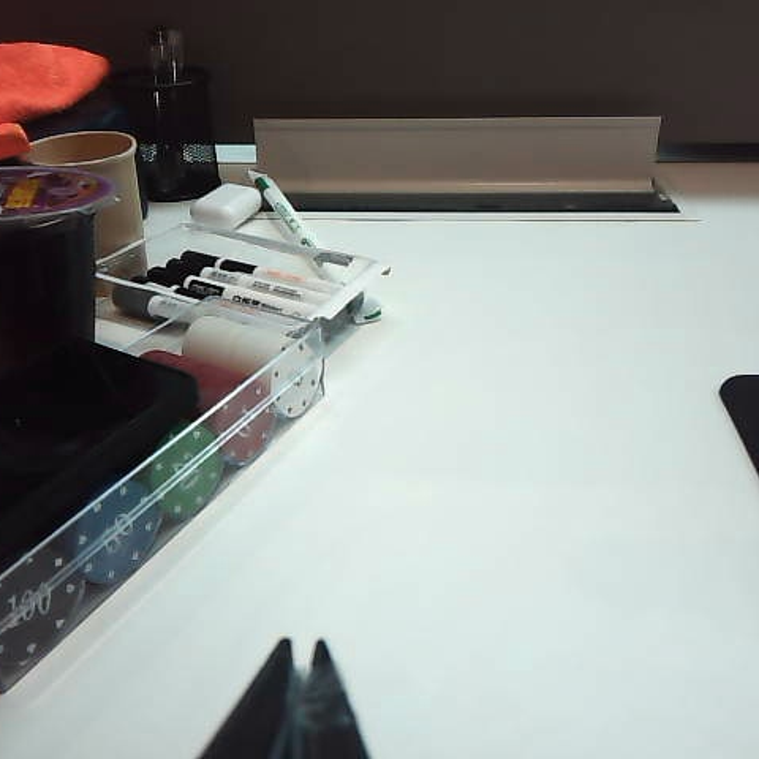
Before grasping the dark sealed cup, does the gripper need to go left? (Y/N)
Y

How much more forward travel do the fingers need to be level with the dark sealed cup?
22.2 cm

